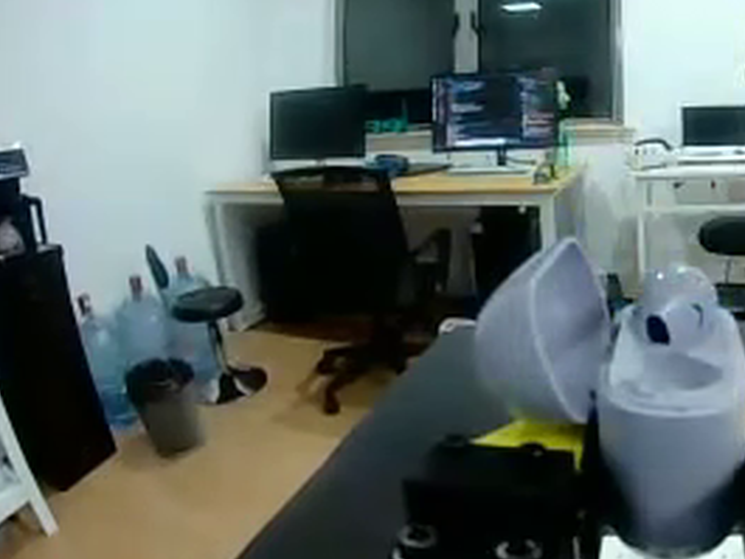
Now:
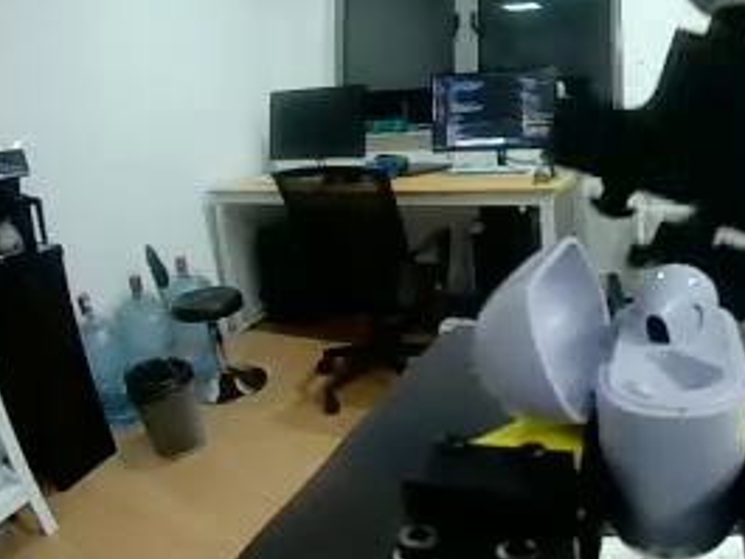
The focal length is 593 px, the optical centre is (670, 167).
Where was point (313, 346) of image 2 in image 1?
[313, 347]
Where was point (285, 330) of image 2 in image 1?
[285, 330]
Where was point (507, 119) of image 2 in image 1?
[507, 119]
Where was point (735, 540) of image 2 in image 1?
[735, 540]
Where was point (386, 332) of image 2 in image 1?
[386, 333]
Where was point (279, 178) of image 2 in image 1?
[279, 178]
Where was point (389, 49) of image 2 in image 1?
[389, 49]
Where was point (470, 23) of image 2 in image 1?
[471, 24]
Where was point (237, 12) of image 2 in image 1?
[237, 12]
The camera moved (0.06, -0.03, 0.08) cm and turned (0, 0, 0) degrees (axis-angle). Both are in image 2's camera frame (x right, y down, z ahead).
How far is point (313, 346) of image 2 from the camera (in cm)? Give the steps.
Match in image 1: (313, 347)
Lens distortion: too large to triangulate
Depth ≈ 221.3 cm
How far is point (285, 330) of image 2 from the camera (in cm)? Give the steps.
Match in image 1: (285, 330)
Lens distortion: too large to triangulate
Depth ≈ 236.9 cm
